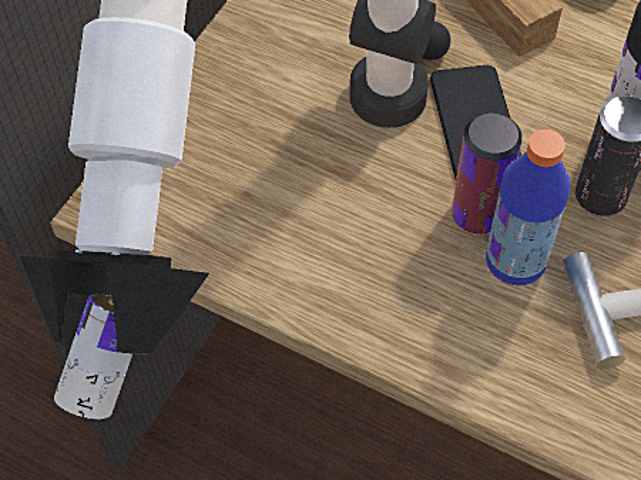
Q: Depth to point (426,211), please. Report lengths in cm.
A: Approximately 110.7 centimeters.
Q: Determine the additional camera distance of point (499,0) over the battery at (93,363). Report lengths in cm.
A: Approximately 58.8 centimeters.
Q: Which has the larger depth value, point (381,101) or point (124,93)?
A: Point (381,101).
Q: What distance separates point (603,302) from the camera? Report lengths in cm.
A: Approximately 102.2 centimeters.
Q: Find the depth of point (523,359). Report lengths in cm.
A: Approximately 102.1 centimeters.
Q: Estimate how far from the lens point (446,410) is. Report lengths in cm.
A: Approximately 99.7 centimeters.
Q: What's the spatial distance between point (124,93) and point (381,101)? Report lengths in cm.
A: Approximately 56.7 centimeters.
